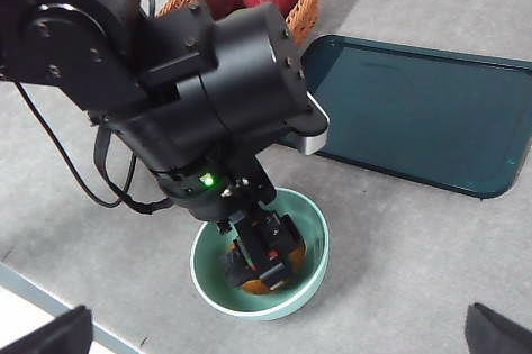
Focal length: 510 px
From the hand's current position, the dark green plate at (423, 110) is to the right.
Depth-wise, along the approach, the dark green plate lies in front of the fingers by 40.8cm.
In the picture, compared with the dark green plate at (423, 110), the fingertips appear lower.
